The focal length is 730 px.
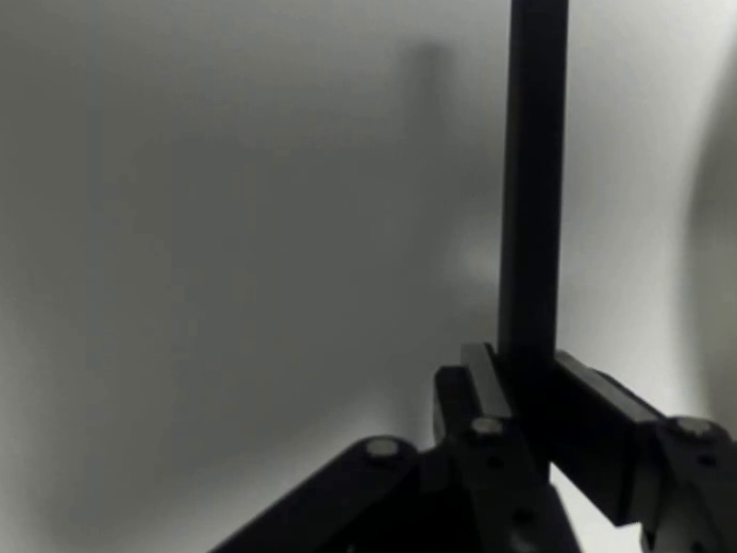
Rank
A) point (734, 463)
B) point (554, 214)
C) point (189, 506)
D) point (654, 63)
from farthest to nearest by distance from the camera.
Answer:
point (189, 506)
point (654, 63)
point (554, 214)
point (734, 463)

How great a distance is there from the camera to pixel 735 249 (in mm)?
187

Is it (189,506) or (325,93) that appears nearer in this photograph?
(325,93)

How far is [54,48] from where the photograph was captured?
0.192m

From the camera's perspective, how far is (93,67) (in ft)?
0.630

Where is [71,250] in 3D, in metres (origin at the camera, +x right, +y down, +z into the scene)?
(-0.083, -0.007, 0.206)

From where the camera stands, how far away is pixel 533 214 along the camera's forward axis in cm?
14.6

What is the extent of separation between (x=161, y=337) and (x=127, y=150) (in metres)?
0.053

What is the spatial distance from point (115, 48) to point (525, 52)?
108 millimetres

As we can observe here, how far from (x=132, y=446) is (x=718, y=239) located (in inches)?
6.95

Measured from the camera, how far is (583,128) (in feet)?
0.603

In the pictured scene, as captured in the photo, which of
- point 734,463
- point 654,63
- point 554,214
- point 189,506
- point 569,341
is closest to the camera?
point 734,463

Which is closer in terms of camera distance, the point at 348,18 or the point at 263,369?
the point at 348,18

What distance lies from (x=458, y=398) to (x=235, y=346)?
0.291 ft

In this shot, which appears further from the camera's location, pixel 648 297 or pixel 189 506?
pixel 189 506

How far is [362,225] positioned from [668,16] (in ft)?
0.296

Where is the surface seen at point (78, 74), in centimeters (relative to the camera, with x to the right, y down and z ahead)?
(-7.5, -5.2, 19.3)

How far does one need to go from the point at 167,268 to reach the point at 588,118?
119 millimetres

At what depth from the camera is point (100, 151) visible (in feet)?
0.649

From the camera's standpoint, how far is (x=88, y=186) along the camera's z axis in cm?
20.1

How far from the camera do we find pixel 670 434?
12.1cm

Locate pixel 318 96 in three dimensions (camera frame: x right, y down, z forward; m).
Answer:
(-0.013, -0.046, 0.188)

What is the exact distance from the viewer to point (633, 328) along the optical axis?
196 millimetres
